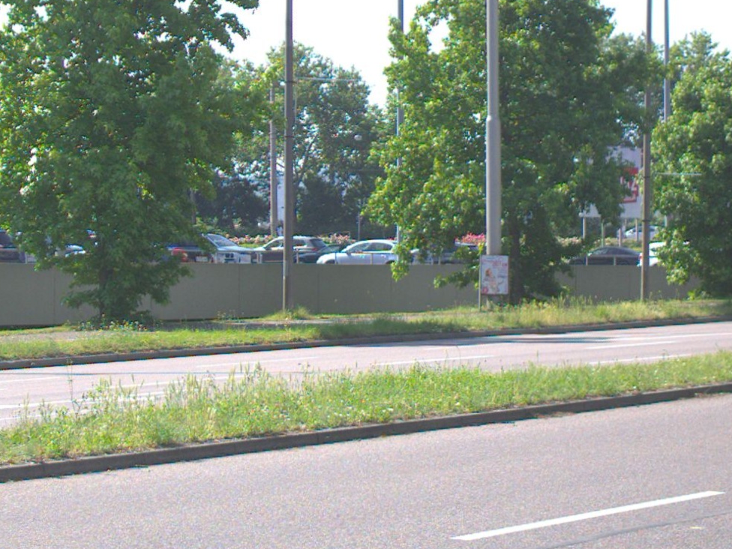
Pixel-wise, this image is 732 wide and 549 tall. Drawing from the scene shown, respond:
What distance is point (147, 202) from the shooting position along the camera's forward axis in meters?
45.2

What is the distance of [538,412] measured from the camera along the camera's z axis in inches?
809

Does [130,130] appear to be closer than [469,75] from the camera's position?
Yes

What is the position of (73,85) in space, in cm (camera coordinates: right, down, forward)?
(-526, -339, 4595)

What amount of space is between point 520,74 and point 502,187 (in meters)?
2.64

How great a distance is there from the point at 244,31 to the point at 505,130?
13595 millimetres

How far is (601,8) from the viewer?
198ft

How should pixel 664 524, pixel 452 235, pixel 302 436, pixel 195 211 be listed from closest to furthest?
pixel 664 524, pixel 302 436, pixel 195 211, pixel 452 235

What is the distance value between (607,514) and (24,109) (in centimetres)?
3464

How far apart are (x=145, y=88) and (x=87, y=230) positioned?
9.21 ft

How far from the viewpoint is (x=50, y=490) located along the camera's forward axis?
15.1 m

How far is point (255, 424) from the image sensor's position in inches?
711

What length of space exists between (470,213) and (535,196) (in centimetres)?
151

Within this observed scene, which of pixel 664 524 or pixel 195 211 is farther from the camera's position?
pixel 195 211

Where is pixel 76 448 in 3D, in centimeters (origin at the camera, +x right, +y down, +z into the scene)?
(-180, 108, 1597)

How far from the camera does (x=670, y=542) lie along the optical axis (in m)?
13.1

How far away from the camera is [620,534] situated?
1346 cm

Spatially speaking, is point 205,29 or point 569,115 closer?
point 205,29

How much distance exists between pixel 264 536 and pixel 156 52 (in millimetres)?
34159

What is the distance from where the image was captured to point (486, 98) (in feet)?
196

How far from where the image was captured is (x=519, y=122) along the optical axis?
57.4 meters

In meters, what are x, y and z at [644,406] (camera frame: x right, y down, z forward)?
(2.37, 1.12, 22.10)

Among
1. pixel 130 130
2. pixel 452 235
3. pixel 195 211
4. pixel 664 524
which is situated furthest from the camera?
pixel 452 235
